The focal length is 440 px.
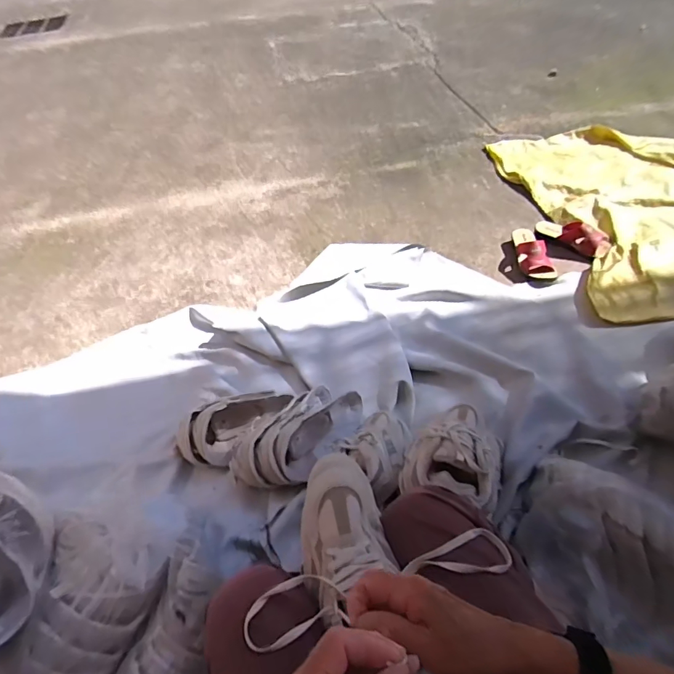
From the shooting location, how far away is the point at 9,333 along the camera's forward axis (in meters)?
1.363

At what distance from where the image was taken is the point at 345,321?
1216 millimetres

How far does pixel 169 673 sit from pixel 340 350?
2.353ft

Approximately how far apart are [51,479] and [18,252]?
104.9cm

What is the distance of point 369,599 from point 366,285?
41.33 inches

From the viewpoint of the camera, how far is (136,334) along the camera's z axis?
1.302 m

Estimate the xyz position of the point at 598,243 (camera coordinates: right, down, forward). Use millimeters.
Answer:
(836, -299, 1421)

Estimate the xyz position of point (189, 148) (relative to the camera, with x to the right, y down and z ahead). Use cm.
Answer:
(-71.2, -90.8, 214.3)

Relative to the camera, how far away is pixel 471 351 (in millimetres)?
1137

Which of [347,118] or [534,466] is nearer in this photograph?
[534,466]

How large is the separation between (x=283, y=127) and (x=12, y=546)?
6.841ft

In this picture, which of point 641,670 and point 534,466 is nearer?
point 641,670

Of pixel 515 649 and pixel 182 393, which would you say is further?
pixel 182 393

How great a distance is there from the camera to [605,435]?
3.178 ft

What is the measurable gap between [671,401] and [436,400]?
1.564 ft

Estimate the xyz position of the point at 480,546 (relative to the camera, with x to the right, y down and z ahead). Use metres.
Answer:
(0.165, 0.240, 0.509)

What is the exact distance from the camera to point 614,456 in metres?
0.908

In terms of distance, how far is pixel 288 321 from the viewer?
121.1 centimetres

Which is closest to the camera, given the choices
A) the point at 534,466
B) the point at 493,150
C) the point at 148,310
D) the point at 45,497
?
the point at 534,466

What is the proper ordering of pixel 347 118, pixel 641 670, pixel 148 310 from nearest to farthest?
pixel 641 670
pixel 148 310
pixel 347 118

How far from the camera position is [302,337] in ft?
3.854

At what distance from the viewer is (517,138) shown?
2.056 metres

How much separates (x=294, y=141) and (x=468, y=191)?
0.876 meters
